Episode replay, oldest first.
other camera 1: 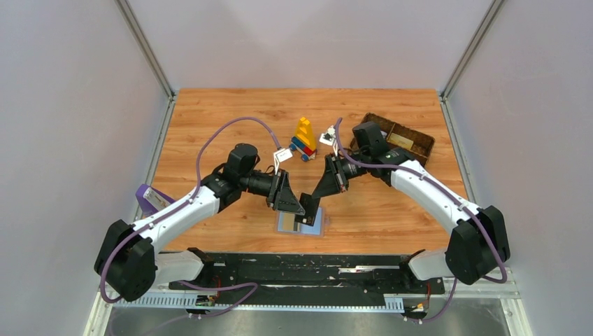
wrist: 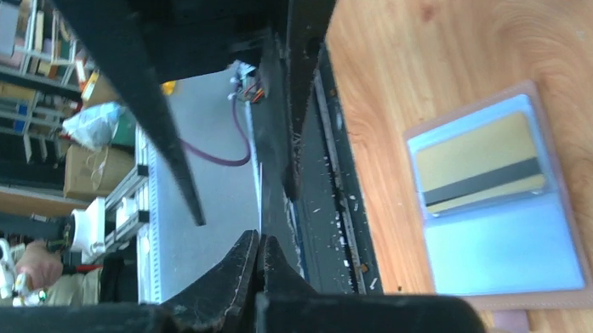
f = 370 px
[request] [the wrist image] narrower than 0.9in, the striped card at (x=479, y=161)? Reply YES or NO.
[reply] NO.
